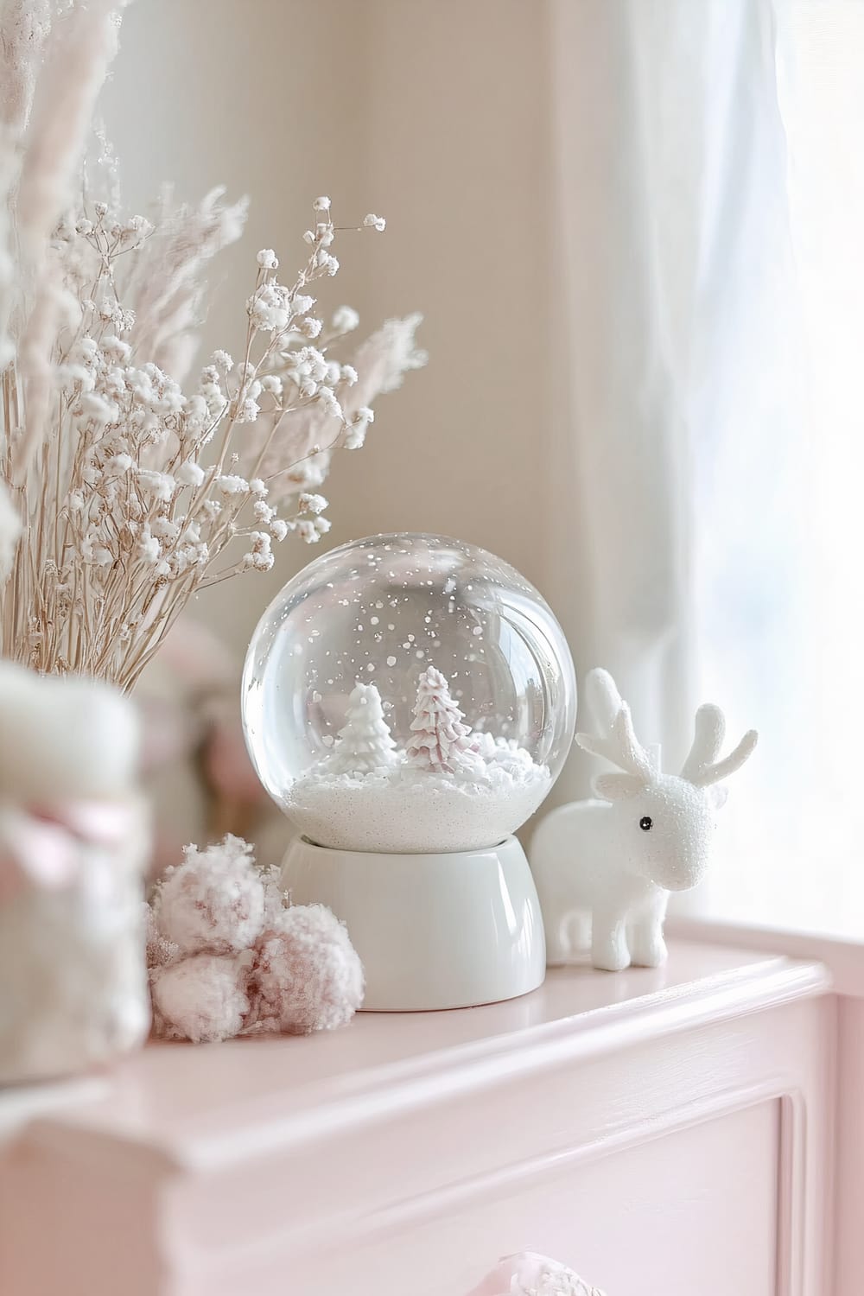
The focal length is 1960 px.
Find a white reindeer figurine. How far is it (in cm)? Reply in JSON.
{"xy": [630, 837], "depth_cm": 61.5}
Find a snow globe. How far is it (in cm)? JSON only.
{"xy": [414, 759], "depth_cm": 59.3}
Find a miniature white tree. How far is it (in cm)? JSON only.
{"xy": [438, 727], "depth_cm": 59.4}
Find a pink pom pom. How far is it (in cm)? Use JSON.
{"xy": [308, 972], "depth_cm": 56.2}
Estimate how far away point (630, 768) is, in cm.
62.2
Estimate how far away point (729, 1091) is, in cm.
62.4
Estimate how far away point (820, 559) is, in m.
0.66
